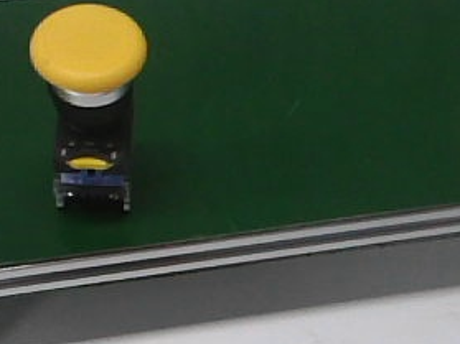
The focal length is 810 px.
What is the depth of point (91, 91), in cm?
26.0
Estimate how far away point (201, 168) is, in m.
0.33
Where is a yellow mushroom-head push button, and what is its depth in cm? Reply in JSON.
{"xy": [86, 48], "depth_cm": 26.1}
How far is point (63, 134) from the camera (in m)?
0.29
